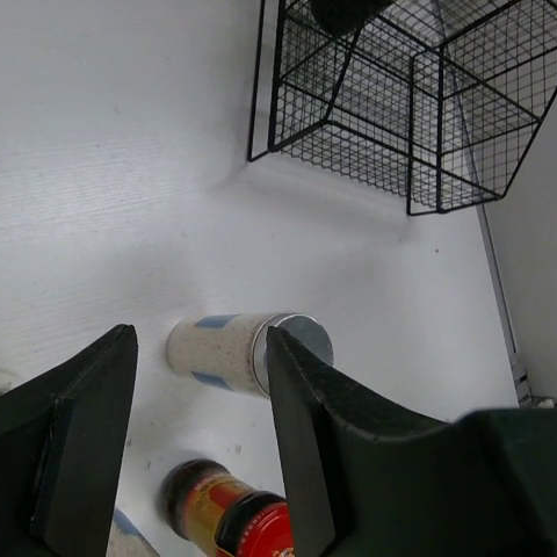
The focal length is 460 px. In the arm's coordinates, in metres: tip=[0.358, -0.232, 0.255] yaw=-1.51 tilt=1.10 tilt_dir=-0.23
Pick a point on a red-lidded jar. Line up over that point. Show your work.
Red-lidded jar: pixel (230, 519)
Going straight down, the gripper lands at: (63, 343)
Offset right in the image ≈ 0.092 m
Offset up in the image ≈ -0.116 m
Image right, in the arm's axes = (cos(yaw), sin(yaw)) = (cos(-1.51), sin(-1.51)) = (0.061, -0.998)
Image up, in the arm's axes = (-sin(yaw), cos(yaw)) = (0.998, 0.061)
Move = offset right · image right + offset up · image up = 0.092 · (0.061, -0.998) + (-0.116) · (0.998, 0.061) = (-0.110, -0.099) m
New position = tip + move = (0.358, -0.232) + (-0.110, -0.099) = (0.248, -0.331) m
Length of the move = √((-0.110)² + (-0.099)²) = 0.148 m
Lined up before the move (within 0.02 m)? 0.148 ≥ 0.02, so no
